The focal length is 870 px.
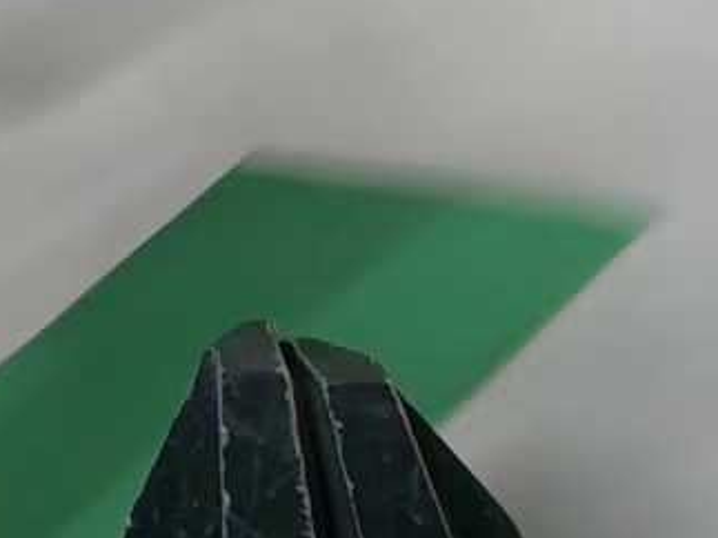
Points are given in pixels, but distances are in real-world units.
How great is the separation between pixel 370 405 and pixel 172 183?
0.126 m

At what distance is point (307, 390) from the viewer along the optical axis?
0.077 meters

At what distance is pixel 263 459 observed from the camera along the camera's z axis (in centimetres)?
6.7

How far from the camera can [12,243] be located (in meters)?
0.183

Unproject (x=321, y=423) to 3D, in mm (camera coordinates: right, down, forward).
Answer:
(-3, 13, 73)

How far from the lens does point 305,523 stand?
6.3 cm

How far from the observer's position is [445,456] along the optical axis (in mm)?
73

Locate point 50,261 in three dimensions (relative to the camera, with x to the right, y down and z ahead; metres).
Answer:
(-0.067, -0.002, 0.181)

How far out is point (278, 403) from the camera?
0.074 m

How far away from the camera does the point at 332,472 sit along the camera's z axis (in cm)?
6.8

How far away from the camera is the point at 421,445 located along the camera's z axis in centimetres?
7.3

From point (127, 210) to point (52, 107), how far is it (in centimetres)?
3.7

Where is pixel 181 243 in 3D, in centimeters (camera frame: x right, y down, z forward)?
(-3.8, -0.5, 18.2)

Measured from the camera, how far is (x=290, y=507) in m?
0.064

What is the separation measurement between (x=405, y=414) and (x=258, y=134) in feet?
0.428
